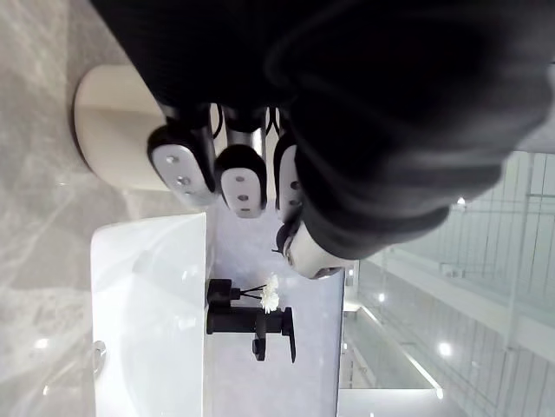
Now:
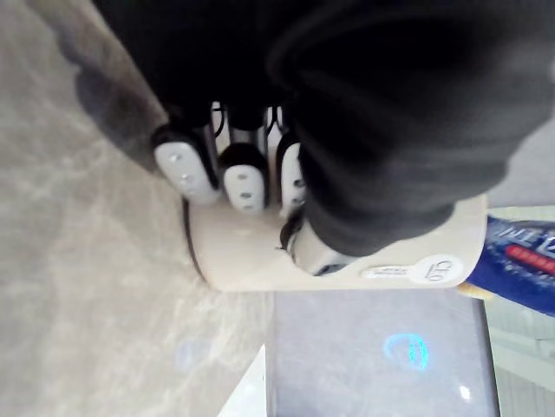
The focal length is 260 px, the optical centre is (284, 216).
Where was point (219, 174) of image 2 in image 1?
on the gripper
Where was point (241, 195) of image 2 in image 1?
moved
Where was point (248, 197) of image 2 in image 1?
moved
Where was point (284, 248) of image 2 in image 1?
on the gripper
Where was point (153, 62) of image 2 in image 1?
on the gripper
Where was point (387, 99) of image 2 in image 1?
on the gripper
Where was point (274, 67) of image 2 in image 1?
on the gripper
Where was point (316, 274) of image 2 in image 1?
on the gripper
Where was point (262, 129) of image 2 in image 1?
on the gripper
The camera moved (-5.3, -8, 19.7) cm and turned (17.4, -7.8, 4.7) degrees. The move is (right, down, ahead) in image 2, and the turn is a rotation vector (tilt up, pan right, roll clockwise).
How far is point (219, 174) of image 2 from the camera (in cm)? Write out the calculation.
In image 1: it moves with the camera, so can't triangulate
Estimated depth: about 10.9 cm
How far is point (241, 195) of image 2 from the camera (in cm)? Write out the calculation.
In image 1: it moved, so can't triangulate
Estimated depth: about 11.5 cm
